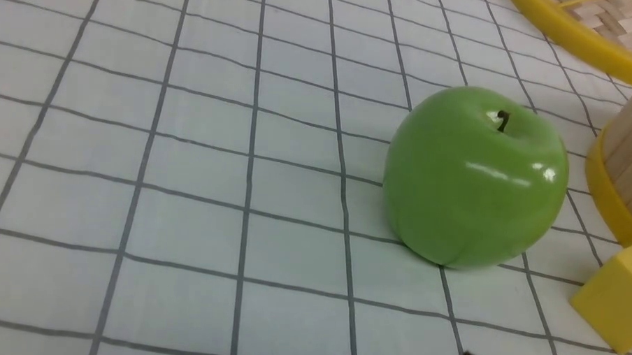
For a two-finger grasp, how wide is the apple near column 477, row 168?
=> Roughly 7.6cm.
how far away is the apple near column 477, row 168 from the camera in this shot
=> Roughly 25.2cm.
